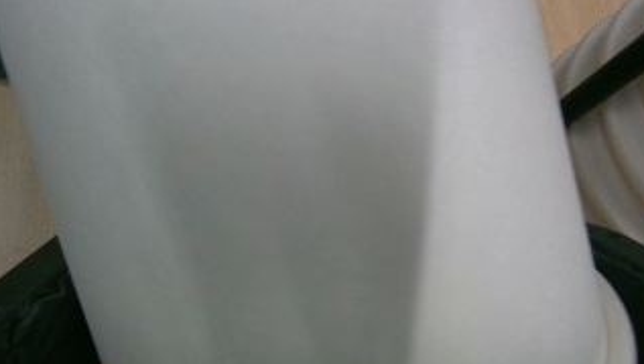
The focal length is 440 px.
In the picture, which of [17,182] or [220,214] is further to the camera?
[17,182]

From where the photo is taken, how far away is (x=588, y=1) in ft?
0.844

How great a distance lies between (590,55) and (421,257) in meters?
0.105

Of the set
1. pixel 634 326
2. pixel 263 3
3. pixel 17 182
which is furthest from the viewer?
pixel 17 182

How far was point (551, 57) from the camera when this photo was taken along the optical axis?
236mm

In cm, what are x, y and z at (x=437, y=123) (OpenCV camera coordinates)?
(1.2, -0.6, 4.7)

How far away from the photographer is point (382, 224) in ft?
0.158

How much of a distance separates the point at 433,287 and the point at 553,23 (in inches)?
9.60

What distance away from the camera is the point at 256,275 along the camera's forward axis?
4.9 centimetres

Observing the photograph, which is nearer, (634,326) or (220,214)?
(220,214)

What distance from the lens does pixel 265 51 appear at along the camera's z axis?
0.142ft

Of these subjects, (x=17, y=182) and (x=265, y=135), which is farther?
(x=17, y=182)

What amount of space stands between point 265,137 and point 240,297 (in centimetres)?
1.9

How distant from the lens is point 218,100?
0.145ft

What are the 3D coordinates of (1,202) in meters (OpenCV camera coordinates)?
(-0.115, 0.007, 0.149)

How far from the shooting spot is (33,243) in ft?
0.485

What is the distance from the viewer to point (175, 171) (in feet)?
0.153

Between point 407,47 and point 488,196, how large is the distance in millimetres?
18

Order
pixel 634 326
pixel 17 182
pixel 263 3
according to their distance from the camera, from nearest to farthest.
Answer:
pixel 263 3 < pixel 634 326 < pixel 17 182

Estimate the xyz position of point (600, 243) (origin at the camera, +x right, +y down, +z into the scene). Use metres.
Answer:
(0.046, 0.010, 0.075)

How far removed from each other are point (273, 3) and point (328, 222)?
23 millimetres

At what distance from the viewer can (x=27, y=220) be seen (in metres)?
0.150
